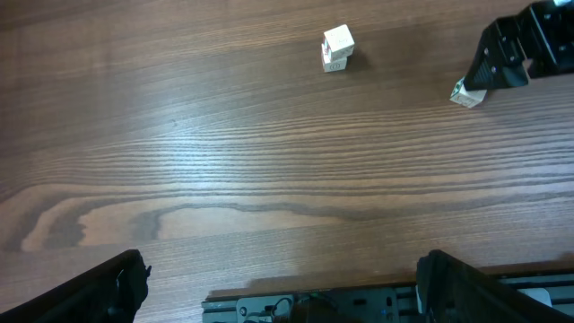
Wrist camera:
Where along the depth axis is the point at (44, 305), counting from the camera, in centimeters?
6.0 cm
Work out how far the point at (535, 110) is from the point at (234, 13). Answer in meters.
0.449 m
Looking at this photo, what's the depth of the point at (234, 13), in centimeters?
45.0 cm
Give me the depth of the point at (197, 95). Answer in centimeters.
43.9 cm
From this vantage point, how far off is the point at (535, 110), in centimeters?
38.3 cm
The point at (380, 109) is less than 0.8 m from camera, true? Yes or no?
yes
